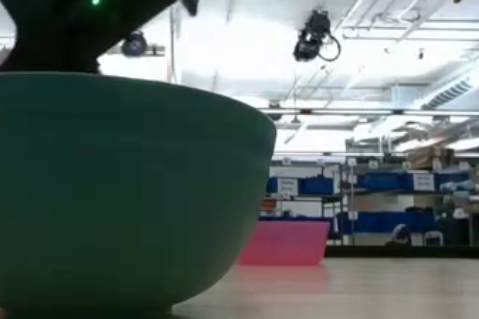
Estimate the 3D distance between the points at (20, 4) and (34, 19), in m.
0.016
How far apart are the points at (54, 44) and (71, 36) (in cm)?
4.2
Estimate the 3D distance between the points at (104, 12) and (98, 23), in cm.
1.1
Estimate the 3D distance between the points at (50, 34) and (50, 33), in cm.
0.2
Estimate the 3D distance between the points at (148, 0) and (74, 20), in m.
0.068
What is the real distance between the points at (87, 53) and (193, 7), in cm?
10.7
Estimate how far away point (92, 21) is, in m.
0.411
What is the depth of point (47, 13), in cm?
34.6
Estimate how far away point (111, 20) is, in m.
0.414
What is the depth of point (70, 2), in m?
0.414
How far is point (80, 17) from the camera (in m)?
0.409
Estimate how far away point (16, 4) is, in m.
0.345
